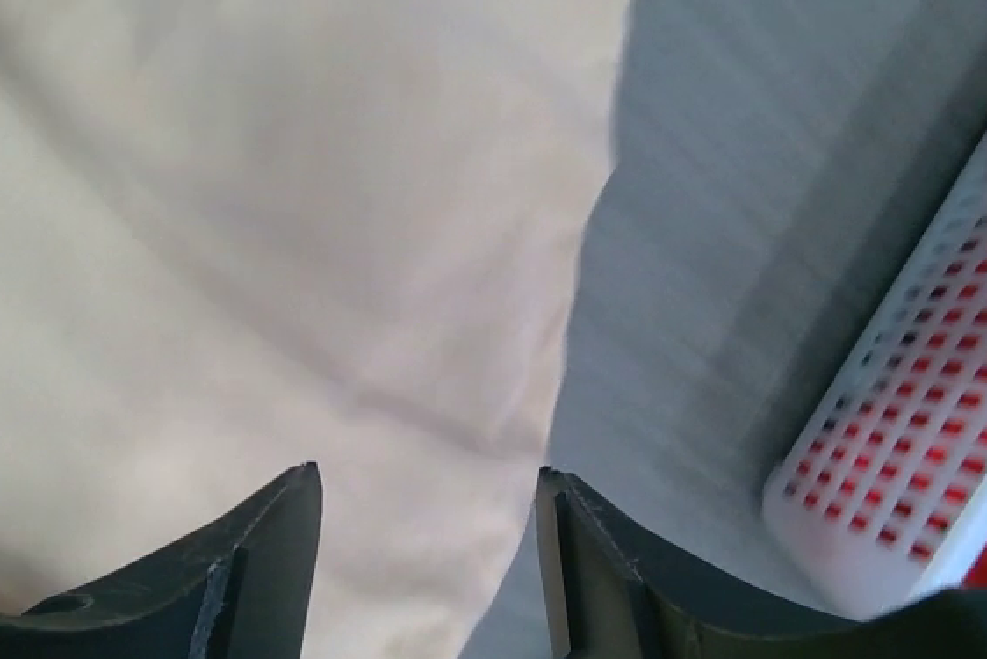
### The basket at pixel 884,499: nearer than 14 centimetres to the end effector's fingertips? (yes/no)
no

